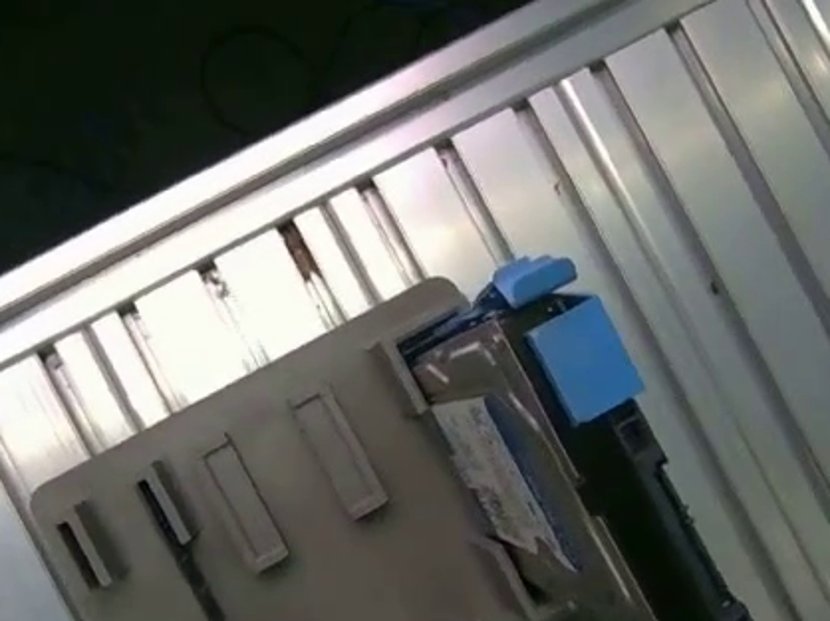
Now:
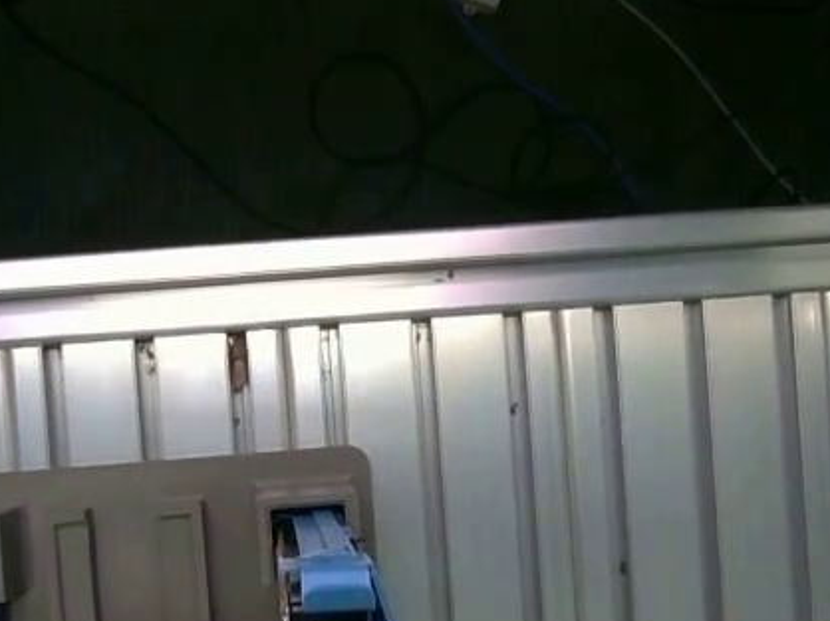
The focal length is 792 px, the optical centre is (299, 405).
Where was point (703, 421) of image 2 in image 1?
[728, 126]
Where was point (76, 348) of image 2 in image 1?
[148, 299]
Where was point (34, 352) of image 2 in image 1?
[113, 319]
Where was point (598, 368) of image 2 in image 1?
[616, 120]
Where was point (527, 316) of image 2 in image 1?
[533, 100]
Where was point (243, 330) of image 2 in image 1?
[290, 219]
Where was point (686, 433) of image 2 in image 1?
[717, 143]
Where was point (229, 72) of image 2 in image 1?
[119, 99]
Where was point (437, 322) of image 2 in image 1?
[458, 138]
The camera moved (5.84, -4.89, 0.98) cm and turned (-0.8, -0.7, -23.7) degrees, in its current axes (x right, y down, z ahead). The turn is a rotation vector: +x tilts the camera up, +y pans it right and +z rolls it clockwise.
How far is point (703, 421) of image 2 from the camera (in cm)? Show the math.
In image 1: (728, 126)
Lens distortion: small
Corrected for the turn = (728, 126) rotated by (0.8, 0.7, 23.7) degrees = (821, 312)
Shift in x = 821 − 703 = 118 px
Pixels from centre = 821 − 299 = 522 px
Depth = (focal length × move right − pixels from centre × move ahead) / shift = (792 × 5.84 − 522 × 0.98) / 118 = (4625.28 − 511.56) / 118 = 4113.72 / 118 = 34.9 cm
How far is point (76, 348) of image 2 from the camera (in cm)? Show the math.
In image 1: (148, 299)
Lens distortion: small
Corrected for the turn = (148, 299) rotated by (0.8, 0.7, 23.7) degrees = (215, 238)
Shift in x = 215 − 76 = 139 px
Pixels from centre = 215 − 299 = -84 px
Depth = (focal length × move right − pixels from centre × move ahead) / shift = (792 × 5.84 − (-84) × 0.98) / 139 = (4625.28 − (-82.32)) / 139 = 4707.6 / 139 = 33.9 cm
